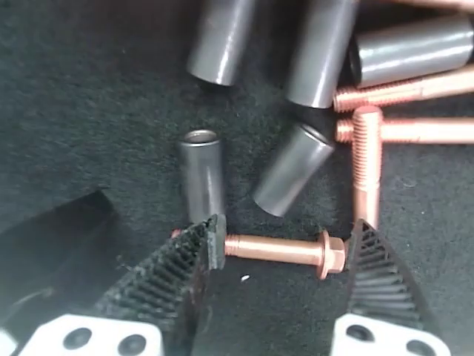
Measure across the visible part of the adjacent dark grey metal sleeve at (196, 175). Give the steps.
Physical size ≈ 1.8 cm
Edge pixels: (181, 177), (221, 174)
Size in pixels = sqrt((221 - 181)^2 + (177 - 174)^2) = 40 px
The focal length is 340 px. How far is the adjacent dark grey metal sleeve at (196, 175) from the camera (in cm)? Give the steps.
Distance = focal length * physical size / size in pixels = 340 * 1.8 / 40 = 15.3 cm
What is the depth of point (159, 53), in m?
0.14
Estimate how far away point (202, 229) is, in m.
0.12
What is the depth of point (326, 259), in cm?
15.7
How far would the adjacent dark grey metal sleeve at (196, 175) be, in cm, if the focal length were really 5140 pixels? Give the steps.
Distance = focal length * physical size / size in pixels = 5140 * 1.8 / 40 = 231.3 cm
